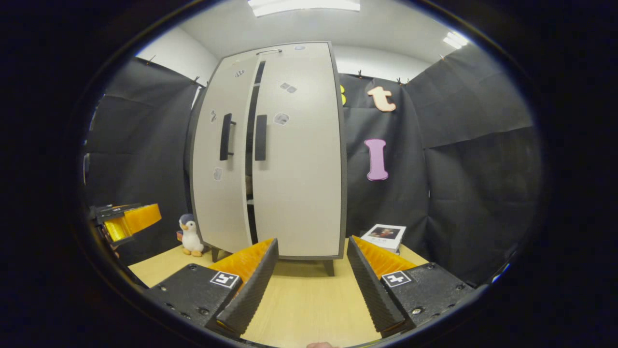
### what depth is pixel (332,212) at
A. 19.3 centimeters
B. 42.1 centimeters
B

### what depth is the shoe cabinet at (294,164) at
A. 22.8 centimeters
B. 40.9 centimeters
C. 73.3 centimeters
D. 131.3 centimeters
B

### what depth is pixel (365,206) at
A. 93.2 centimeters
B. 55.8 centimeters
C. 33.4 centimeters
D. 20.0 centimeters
A

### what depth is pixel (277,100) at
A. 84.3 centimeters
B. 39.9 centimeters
B

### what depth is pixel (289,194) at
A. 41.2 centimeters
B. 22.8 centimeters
A

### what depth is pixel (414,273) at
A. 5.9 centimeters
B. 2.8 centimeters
A

